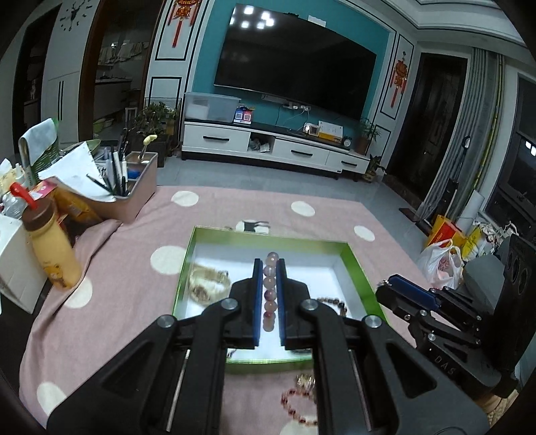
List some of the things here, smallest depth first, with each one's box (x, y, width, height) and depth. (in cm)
pen: [106, 158, 9, 31]; 33.3 cm
pen: [112, 151, 10, 44]; 34.0 cm
beige storage box: [80, 152, 78, 72]; 34.2 cm
green and white box: [173, 227, 212, 146]; 39.2 cm
clear plastic storage bin: [185, 92, 55, 30]; 152.5 cm
black flat-screen television: [214, 4, 162, 115]; 160.9 cm
white TV cabinet: [182, 119, 188, 57]; 167.4 cm

